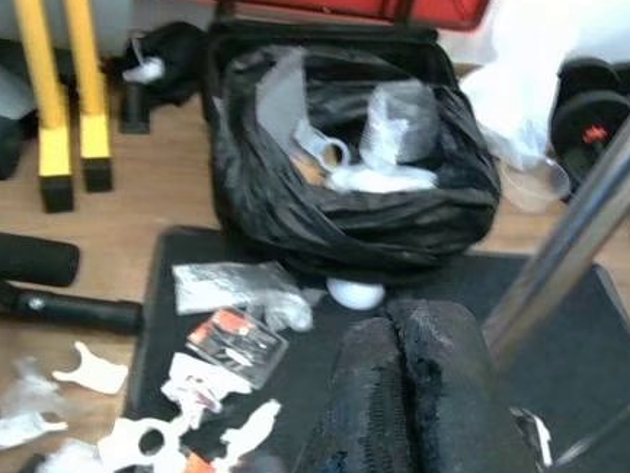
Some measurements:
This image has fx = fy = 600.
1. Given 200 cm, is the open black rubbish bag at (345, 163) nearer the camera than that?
Yes.
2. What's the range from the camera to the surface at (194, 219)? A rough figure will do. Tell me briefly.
Depth: 108 cm.
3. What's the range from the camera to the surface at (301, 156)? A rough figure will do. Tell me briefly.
104 cm.
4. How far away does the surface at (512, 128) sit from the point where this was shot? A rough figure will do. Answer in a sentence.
The depth is 131 cm.
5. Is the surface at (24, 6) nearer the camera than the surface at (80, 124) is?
Yes.
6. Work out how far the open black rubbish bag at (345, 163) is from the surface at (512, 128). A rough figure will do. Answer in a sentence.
It's about 48 cm.
